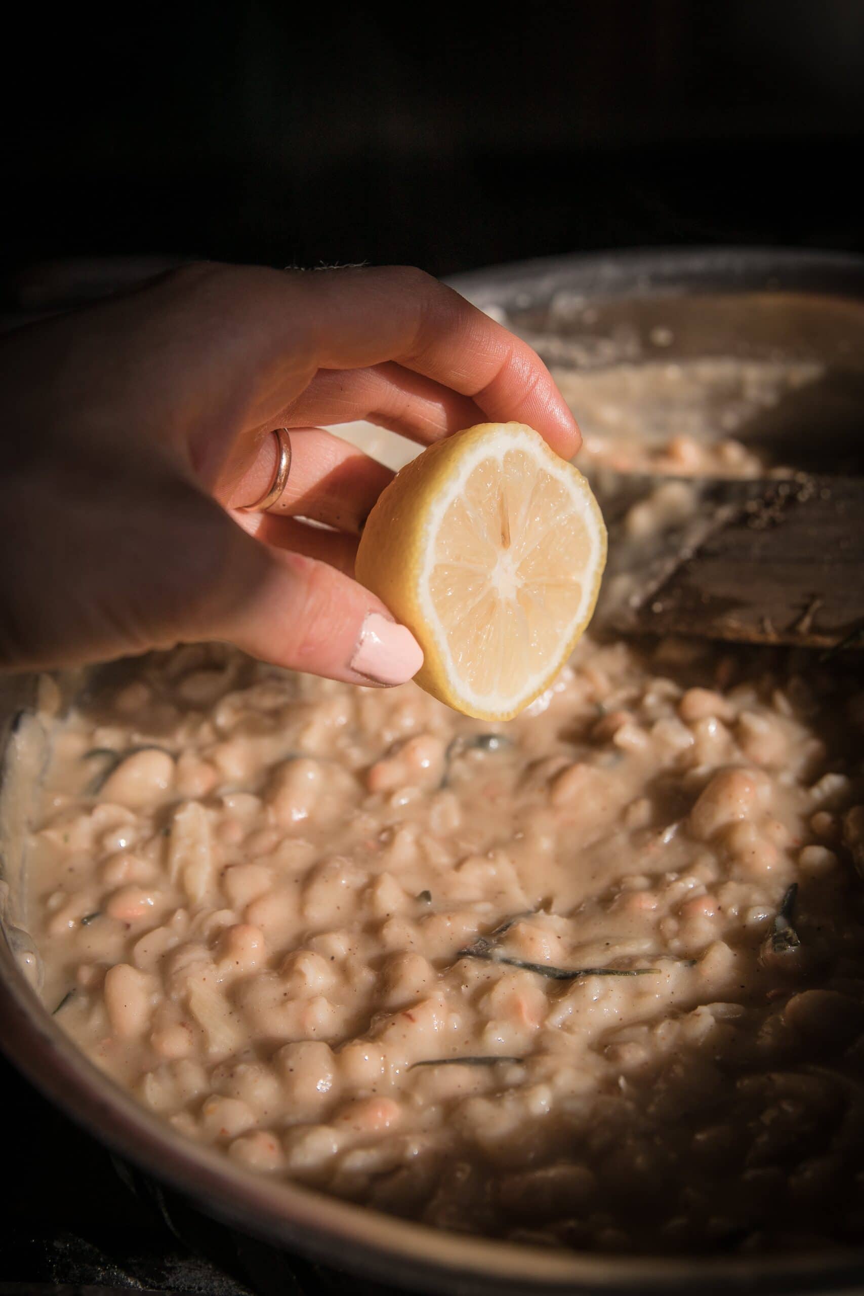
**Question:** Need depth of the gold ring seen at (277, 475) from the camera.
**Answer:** 37.2 cm

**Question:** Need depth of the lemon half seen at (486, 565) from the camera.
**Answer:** 34.2 cm

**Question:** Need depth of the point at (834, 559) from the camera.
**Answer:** 41.8 cm

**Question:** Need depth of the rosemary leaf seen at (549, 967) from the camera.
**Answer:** 33.7 cm

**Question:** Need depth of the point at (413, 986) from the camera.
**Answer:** 33.2 cm

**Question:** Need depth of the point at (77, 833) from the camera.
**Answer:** 36.6 cm

